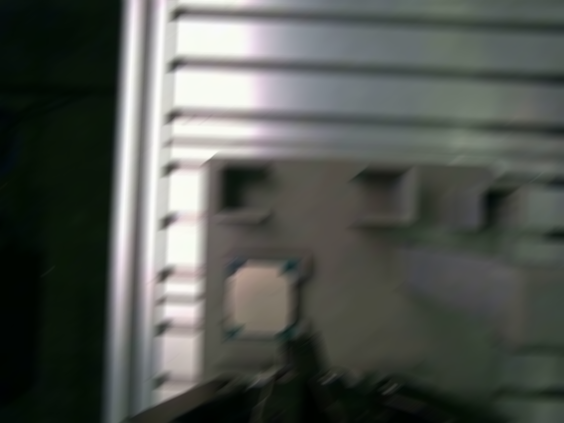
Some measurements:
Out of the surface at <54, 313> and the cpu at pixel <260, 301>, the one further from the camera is the surface at <54, 313>.
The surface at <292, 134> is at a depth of 265 mm.
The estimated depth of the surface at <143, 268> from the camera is 263 mm.
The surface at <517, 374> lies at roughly 261 mm from the camera.
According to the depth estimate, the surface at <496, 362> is 261 mm from the camera.
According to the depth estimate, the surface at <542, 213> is 263 mm from the camera.
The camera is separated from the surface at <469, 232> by 256 mm.
